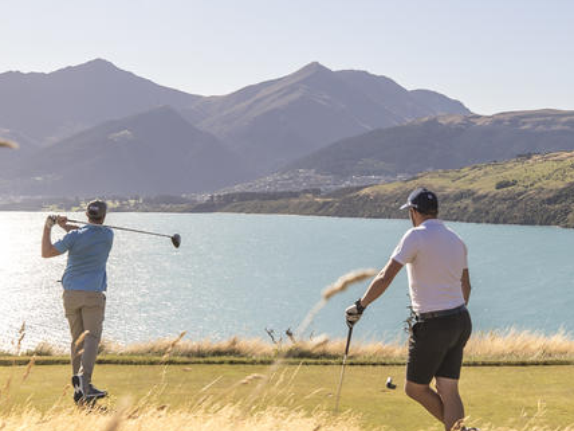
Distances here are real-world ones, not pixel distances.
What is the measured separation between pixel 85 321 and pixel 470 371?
663 centimetres

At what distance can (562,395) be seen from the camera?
1001cm

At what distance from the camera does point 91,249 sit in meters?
8.51

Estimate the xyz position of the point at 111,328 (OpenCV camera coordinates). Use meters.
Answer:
(-13.33, 8.55, 54.57)

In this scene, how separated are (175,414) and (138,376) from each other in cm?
665

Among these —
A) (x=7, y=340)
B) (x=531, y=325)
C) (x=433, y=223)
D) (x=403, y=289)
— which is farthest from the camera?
(x=403, y=289)

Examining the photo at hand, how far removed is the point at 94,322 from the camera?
8578mm

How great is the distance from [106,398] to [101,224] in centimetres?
223

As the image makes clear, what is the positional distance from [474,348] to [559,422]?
6982 mm

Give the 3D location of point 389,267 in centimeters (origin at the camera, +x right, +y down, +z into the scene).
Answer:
(81, 42, 589)

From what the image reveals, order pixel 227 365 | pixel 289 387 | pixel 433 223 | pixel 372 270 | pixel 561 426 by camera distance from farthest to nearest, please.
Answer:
pixel 227 365 > pixel 289 387 > pixel 561 426 > pixel 433 223 > pixel 372 270

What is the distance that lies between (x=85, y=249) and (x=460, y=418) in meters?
4.65

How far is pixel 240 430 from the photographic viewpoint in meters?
4.90

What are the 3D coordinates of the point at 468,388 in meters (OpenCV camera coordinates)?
(2.56, 2.46, 10.51)

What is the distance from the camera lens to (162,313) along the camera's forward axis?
62.3 metres

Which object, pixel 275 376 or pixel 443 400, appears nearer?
pixel 443 400

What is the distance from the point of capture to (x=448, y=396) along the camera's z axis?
6258 millimetres

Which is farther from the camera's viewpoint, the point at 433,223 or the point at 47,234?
the point at 47,234

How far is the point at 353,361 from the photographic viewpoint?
43.5 ft

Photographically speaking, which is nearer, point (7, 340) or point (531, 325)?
point (7, 340)

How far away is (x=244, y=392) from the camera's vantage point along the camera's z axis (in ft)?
33.5

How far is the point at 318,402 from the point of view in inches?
371

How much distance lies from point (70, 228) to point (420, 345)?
4.85 m
